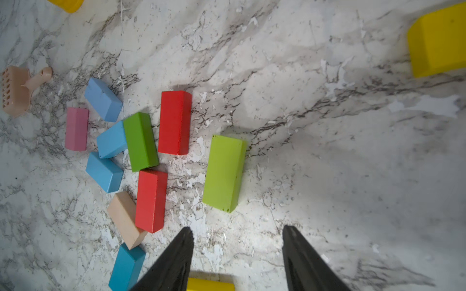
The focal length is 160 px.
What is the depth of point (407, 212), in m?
0.11
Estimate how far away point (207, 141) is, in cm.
16.7
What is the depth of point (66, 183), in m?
0.28
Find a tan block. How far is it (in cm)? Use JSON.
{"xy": [122, 207], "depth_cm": 19.8}
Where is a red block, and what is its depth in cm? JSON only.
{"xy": [177, 100], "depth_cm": 16.4}
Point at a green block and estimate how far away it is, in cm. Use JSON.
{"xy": [227, 155], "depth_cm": 14.0}
